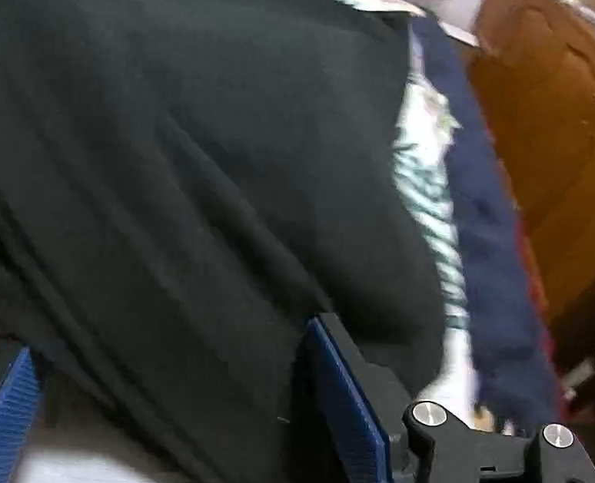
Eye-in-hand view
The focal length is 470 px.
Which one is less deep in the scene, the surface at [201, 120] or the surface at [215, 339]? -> The surface at [215, 339]
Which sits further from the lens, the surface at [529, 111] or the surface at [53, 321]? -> The surface at [529, 111]
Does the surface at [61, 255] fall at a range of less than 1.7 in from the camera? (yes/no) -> No
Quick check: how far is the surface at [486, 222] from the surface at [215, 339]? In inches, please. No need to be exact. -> 27 in
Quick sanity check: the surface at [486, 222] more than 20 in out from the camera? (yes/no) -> Yes
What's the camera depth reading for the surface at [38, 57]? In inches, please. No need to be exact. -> 3 in
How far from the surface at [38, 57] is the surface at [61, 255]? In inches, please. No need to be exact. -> 2 in
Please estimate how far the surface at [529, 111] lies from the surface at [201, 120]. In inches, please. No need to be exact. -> 65 in
